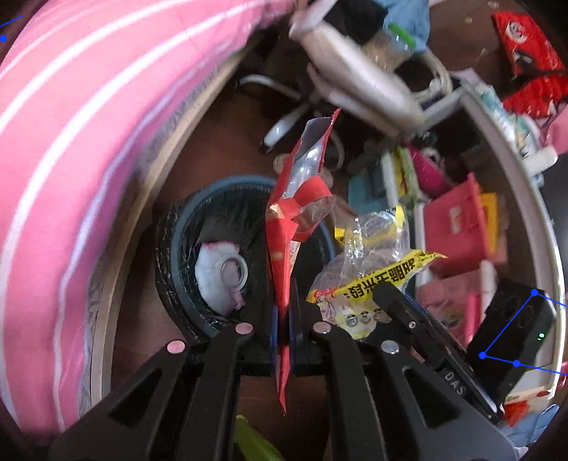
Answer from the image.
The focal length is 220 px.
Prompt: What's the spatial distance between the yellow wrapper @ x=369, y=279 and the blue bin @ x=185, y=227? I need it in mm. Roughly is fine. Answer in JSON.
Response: {"estimate_mm": 223}

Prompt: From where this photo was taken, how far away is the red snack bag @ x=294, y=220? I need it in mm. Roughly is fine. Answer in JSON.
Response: {"estimate_mm": 108}

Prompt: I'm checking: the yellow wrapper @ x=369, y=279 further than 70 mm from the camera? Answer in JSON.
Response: {"estimate": true}

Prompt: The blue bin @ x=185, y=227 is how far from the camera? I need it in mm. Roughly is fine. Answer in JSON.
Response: {"estimate_mm": 261}

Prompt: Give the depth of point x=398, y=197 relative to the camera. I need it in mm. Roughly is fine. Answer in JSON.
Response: {"estimate_mm": 692}

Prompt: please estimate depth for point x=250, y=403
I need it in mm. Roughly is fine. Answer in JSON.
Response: {"estimate_mm": 484}

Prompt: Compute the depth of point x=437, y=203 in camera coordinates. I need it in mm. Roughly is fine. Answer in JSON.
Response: {"estimate_mm": 562}

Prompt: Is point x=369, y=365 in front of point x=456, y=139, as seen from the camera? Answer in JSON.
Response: {"estimate": true}

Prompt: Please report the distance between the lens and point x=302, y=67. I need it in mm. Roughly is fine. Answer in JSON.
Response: {"estimate_mm": 784}

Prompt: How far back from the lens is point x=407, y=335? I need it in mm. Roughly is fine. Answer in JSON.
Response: {"estimate_mm": 125}

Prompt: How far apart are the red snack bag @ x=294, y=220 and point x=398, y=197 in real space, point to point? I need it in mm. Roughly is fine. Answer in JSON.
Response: {"estimate_mm": 719}

